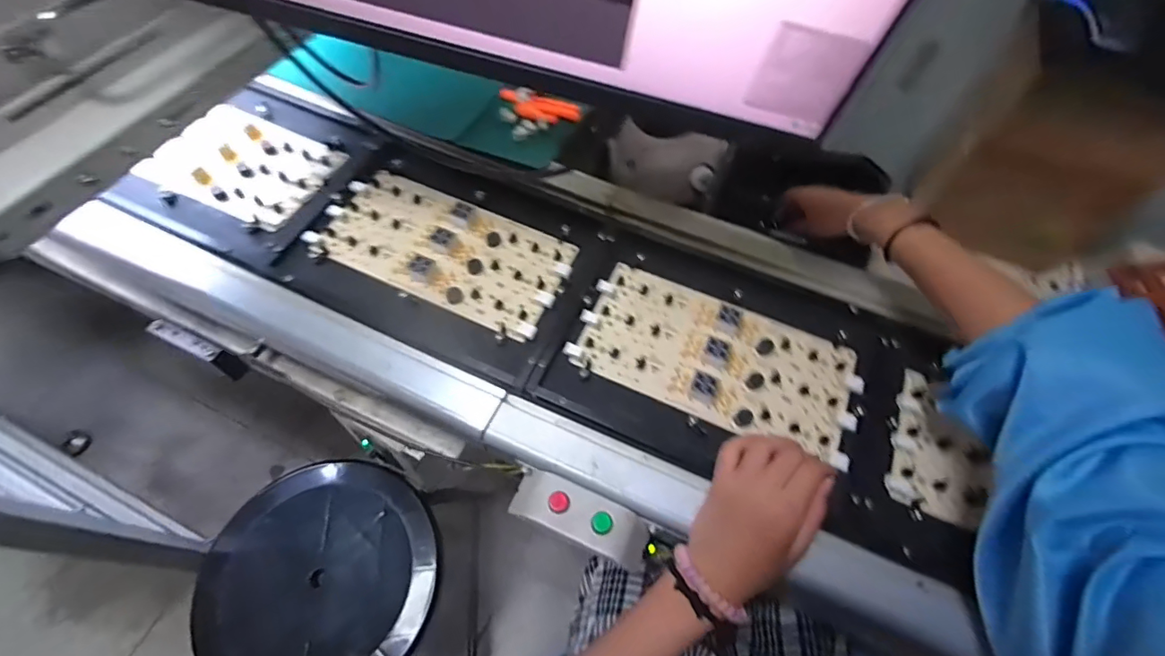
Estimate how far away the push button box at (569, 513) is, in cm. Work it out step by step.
Endpoints: (517, 486), (645, 548)
Actual size ≈ 11.9 cm
Size in the image = √((645 - 517)² + (548 - 486)²) = 142 px
Focal length ≈ 500 px
Distance from the camera = focal length · actual size / size in the image = 500 · 11.9 / 142 = 41.9 cm
